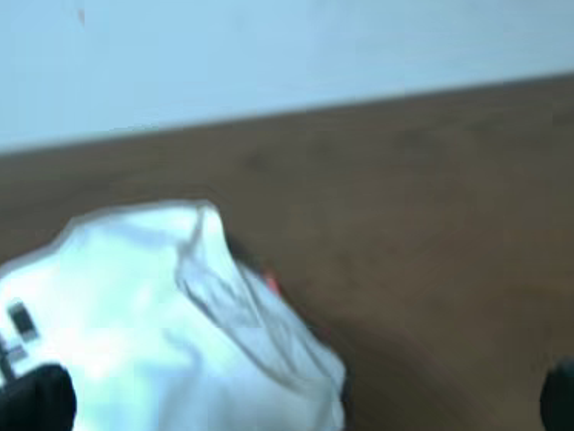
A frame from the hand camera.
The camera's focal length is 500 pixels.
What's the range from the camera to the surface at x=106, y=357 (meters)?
0.290

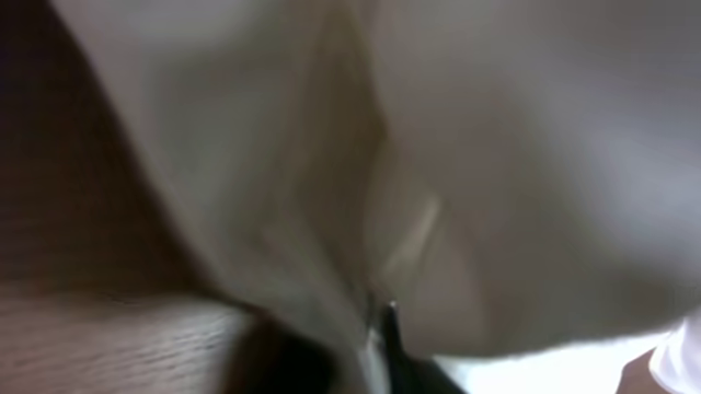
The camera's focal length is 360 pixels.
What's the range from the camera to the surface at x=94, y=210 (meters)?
0.074

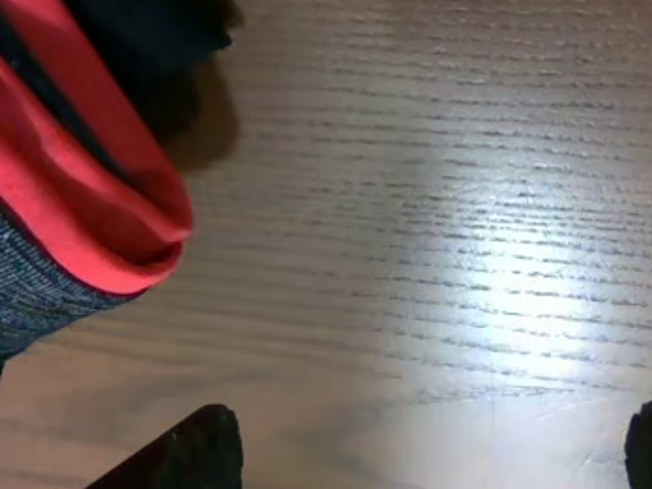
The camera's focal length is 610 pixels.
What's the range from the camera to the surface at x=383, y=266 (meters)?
0.190

